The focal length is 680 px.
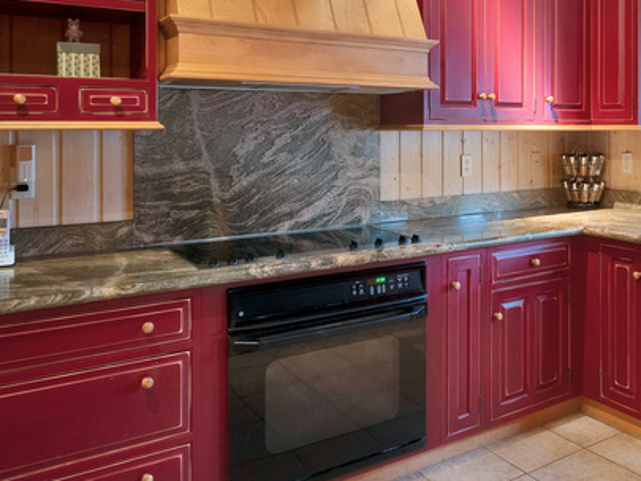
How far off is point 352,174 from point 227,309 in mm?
1009

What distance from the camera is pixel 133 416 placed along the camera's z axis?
231 cm

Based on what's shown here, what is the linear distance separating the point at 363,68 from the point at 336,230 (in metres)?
0.76

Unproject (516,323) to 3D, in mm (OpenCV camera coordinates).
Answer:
(872, 358, 2955)

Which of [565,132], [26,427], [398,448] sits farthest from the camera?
[565,132]

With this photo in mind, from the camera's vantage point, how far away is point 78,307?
2174 mm

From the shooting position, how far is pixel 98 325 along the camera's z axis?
2.21 m

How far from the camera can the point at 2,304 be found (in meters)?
2.06

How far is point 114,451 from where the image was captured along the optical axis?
2307 mm

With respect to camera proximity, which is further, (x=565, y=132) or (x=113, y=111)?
(x=565, y=132)

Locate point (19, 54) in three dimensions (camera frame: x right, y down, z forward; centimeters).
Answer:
(-98, -65, 245)

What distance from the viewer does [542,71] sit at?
311 centimetres

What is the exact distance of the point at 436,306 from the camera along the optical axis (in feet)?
9.01

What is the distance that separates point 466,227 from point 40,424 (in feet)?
5.69

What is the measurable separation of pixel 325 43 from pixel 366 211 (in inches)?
36.4

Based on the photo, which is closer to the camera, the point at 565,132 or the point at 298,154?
the point at 298,154

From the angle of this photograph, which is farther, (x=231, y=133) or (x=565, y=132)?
(x=565, y=132)

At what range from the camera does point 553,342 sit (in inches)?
121

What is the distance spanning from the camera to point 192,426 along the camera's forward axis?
94.3 inches

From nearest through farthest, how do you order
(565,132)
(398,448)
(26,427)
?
(26,427)
(398,448)
(565,132)

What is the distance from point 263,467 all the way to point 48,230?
1103 mm

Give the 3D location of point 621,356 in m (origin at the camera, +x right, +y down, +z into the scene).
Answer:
(1.36, 0.52, 2.96)

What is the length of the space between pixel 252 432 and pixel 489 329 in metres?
1.05
